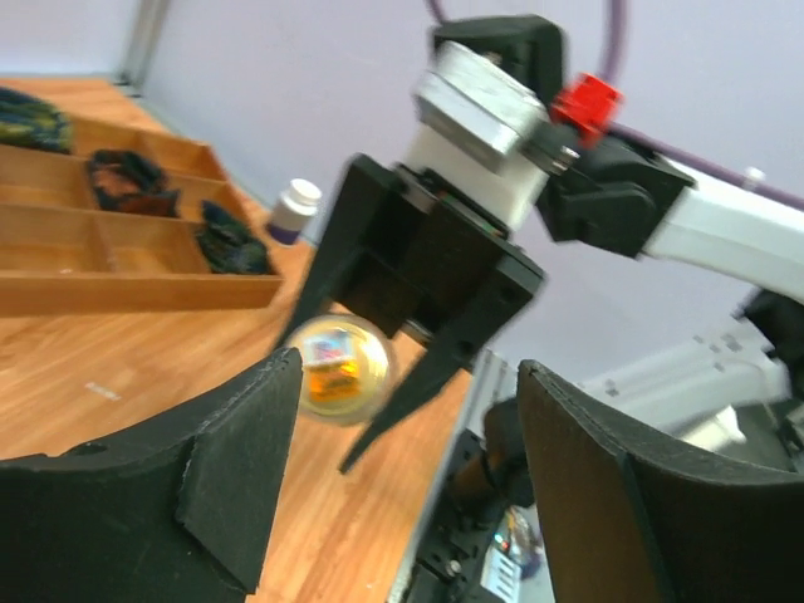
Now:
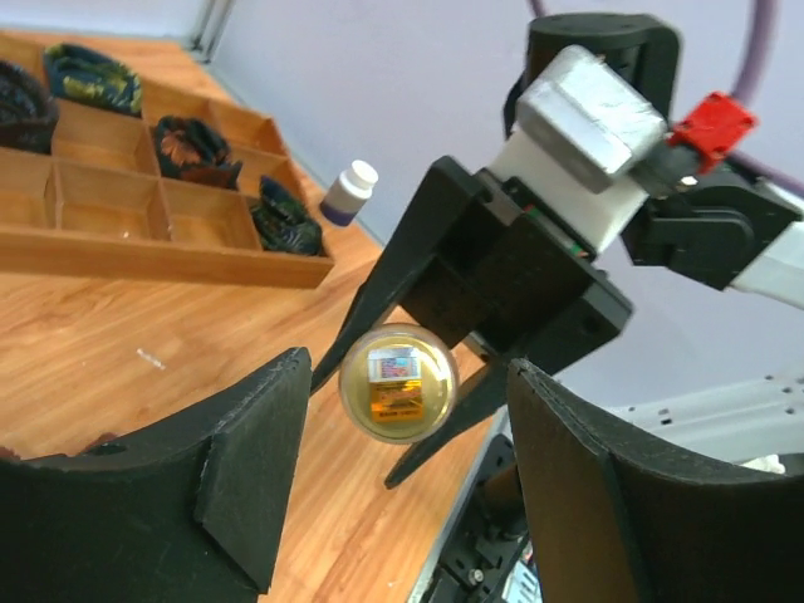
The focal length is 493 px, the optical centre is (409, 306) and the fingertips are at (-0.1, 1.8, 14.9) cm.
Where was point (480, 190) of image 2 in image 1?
[394, 182]
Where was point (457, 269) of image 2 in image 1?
[389, 261]
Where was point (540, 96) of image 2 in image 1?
[430, 88]
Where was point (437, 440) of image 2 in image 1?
[383, 420]
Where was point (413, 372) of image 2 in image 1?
[345, 352]
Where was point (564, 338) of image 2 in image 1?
[486, 310]
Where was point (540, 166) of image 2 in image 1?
[447, 155]
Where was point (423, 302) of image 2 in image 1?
[363, 297]
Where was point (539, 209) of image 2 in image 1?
[452, 195]
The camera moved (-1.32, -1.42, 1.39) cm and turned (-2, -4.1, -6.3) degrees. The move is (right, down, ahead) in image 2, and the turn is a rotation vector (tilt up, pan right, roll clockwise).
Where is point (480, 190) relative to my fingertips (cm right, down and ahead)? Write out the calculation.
Match in image 1: (394, 182)
Lens distortion: small
Without the rotation = (394, 182) rotated by (2, 4.1, 6.3) degrees = (444, 164)
Parallax in x = 444 - 480 = -36 px
Pixels from centre = 444 - 409 = 35 px
Depth = (focal length * move right - pixels from centre * move ahead) / parallax = (493 * (-1.32) - 35 * 1.39) / (-36) = (-650.76 - 48.65) / (-36) = -699.41 / (-36) = 19.4 cm
Right of the camera = (x - centre x) * depth / focal length = (480 - 409) * 19.4 / 493 = 2.8 cm
Down from the camera = (y - centre y) * depth / focal length = (190 - 306) * 19.4 / 493 = -4.6 cm
Offset = (right, down, depth) - fingertips = (2.8, -4.6, 19.4) - (-0.1, 1.8, 14.9) = (2.9, -6.4, 4.5) cm
Between the fingers? no
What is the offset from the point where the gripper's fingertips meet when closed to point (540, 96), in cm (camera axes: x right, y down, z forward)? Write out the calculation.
Match in image 1: (430, 88)
Lens distortion: small
Without the rotation = (430, 88) rotated by (2, 4.1, 6.3) degrees = (491, 71)
Parallax in x = 491 - 540 = -49 px
Pixels from centre = 491 - 409 = 82 px
Depth = (focal length * move right - pixels from centre * move ahead) / parallax = (493 * (-1.32) - 82 * 1.39) / (-49) = (-650.76 - 113.98) / (-49) = -764.74 / (-49) = 15.6 cm
Right of the camera = (x - centre x) * depth / focal length = (540 - 409) * 15.6 / 493 = 4.1 cm
Down from the camera = (y - centre y) * depth / focal length = (96 - 306) * 15.6 / 493 = -6.6 cm
Offset = (right, down, depth) - fingertips = (4.1, -6.6, 15.6) - (-0.1, 1.8, 14.9) = (4.2, -8.4, 0.7) cm
Between the fingers? no
